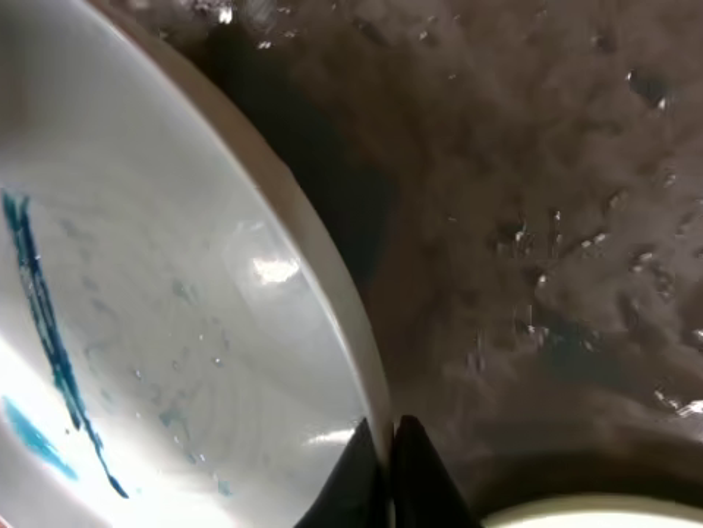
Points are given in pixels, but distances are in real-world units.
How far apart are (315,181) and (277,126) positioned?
0.070ft

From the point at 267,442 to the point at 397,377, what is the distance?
0.059 metres

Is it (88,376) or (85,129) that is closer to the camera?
(85,129)

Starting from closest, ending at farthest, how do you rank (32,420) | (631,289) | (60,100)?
1. (60,100)
2. (631,289)
3. (32,420)

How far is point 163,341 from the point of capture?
129 mm

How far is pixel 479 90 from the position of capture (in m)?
0.131

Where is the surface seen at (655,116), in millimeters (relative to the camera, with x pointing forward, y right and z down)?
(117, 80, -39)

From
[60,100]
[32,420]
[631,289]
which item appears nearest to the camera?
[60,100]

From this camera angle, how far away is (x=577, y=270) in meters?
0.137

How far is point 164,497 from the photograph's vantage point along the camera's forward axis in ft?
0.496

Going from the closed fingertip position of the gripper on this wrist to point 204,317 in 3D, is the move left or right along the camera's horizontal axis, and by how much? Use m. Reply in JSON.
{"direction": "left", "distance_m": 0.044}

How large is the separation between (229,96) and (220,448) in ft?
0.359

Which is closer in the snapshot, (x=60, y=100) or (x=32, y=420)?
(x=60, y=100)

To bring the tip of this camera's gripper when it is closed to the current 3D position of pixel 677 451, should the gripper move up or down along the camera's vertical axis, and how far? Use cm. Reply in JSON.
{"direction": "down", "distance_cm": 2.5}

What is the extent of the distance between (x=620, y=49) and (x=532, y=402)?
110mm

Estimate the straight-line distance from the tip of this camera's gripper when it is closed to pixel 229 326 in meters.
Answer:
0.048

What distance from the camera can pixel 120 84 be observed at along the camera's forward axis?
0.336 feet

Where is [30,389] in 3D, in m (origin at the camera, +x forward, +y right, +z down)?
(0.161, -0.103, 0.040)

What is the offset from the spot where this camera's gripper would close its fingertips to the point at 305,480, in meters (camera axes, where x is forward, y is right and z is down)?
(0.031, -0.019, 0.022)

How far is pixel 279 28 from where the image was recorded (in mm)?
146

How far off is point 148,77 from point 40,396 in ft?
0.385

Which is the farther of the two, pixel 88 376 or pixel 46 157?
pixel 88 376

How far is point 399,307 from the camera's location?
0.162 metres

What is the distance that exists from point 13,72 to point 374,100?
89mm

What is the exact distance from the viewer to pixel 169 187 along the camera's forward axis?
11.0 centimetres

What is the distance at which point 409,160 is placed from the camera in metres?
0.145

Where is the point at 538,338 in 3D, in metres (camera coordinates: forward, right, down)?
(0.148, 0.060, 0.024)
